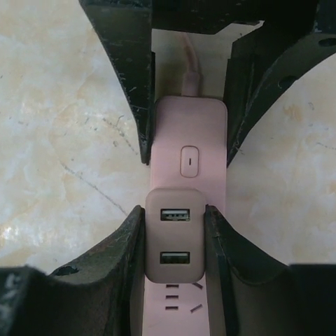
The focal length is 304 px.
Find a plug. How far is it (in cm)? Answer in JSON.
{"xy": [174, 241], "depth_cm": 12.6}
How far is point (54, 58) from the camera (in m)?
0.196
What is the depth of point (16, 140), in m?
0.194
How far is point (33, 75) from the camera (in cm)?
19.5
